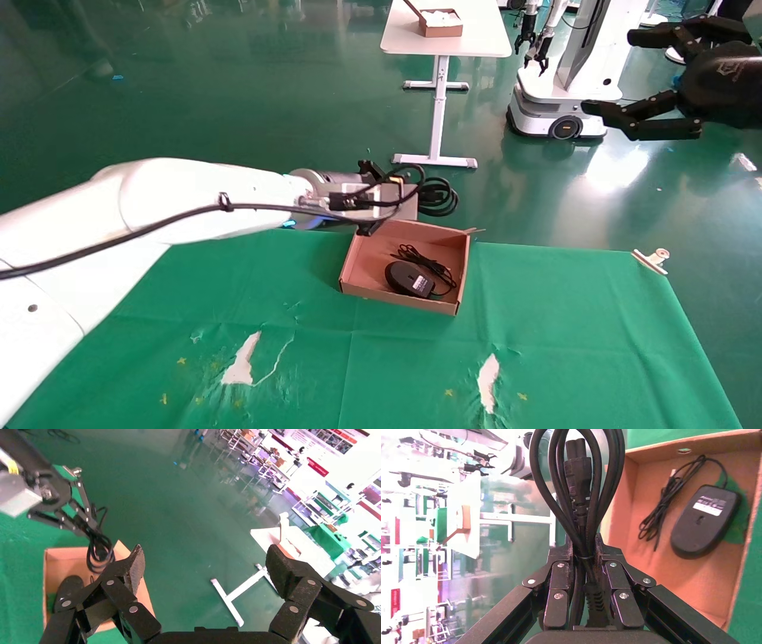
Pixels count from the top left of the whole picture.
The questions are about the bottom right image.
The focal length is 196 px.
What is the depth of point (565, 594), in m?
0.096
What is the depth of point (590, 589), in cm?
14.8
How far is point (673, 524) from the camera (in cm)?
31.0
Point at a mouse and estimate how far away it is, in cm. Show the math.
Position in the image: (704, 521)
Opposite edges: (682, 557), (724, 489)
Size in the image = sqrt((724 - 682)^2 + (557 - 489)^2) = 80 px
True size: about 10.6 cm
Depth = focal length * true size / size in the image = 196 * 10.6 / 80 = 26.0 cm
